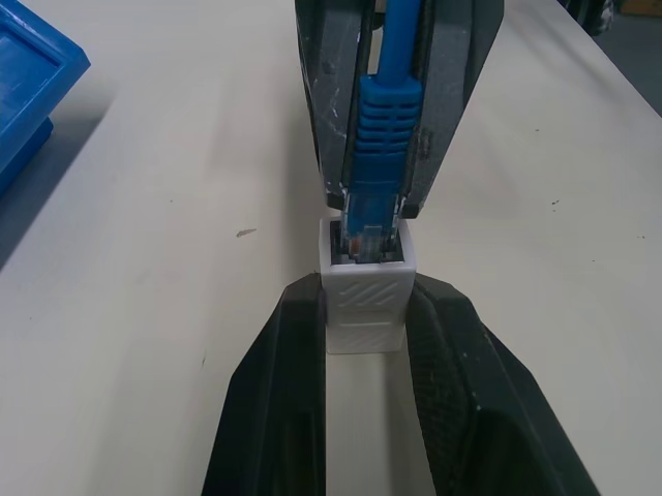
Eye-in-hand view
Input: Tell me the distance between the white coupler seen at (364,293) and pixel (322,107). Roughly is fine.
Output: 4 cm.
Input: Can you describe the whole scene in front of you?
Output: I'm looking at a pale work surface with a few dark marks on it, where two dark fingers hold a small white block-shaped connector. Another dark gripper reaches in from the top with a blue cable whose clear-ended plug is at the connector's opening. Part of a blue plastic container is visible on the left.
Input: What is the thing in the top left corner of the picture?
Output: It is part of a blue plastic container, such as a tray or bin.
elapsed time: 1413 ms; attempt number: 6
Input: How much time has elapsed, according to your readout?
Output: The elapsed time is 1413 ms.
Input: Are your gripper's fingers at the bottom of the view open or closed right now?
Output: They are partly closed, with a small object held between their tips.
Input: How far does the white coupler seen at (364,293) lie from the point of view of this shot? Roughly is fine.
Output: 9 cm.
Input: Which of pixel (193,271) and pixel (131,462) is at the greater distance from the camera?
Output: Pixel (193,271).
